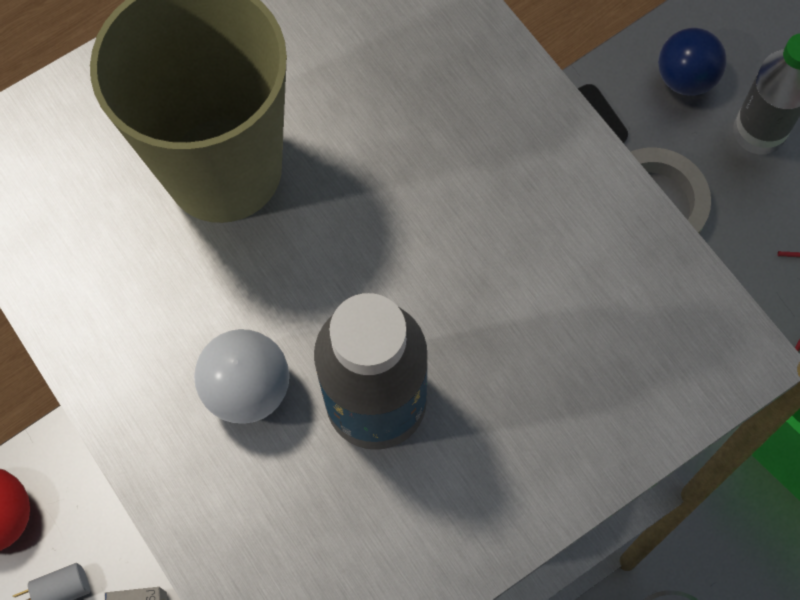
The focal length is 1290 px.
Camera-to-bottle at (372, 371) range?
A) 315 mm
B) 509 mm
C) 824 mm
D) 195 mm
B
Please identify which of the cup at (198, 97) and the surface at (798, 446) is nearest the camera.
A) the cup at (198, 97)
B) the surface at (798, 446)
A
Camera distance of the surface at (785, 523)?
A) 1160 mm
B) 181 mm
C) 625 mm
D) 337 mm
A
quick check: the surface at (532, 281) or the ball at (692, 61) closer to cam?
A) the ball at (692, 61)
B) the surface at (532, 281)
B
